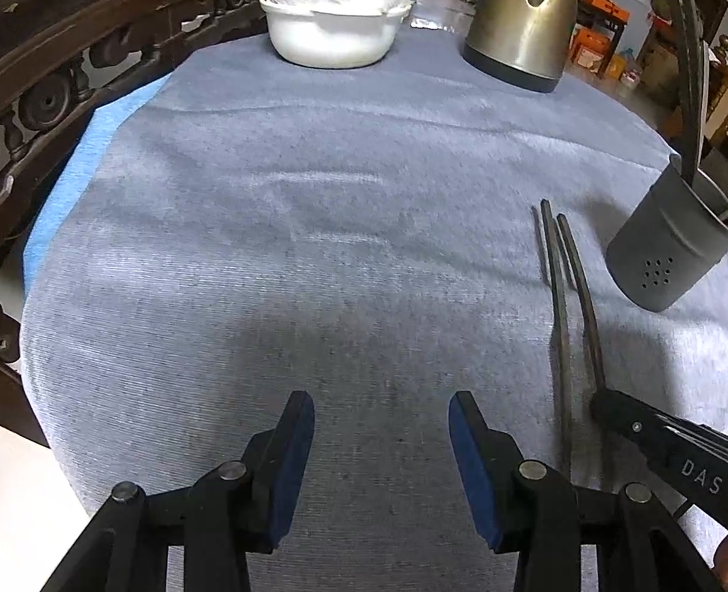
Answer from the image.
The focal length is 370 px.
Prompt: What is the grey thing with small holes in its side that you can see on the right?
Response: A utensil holder

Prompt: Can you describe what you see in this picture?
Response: Black gripper fingers reach over a table covered in a grey cloth, with two chopsticks lying on it, a grey utensil holder to the right, and a white bowl and a metallic container at the back.

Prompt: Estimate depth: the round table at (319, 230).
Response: 226mm

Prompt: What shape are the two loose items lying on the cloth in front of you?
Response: Long, thin and straight

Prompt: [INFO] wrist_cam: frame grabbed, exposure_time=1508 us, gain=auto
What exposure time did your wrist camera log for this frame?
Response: The logged exposure time was 1508 us.

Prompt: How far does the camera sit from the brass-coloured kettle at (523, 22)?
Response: 357mm

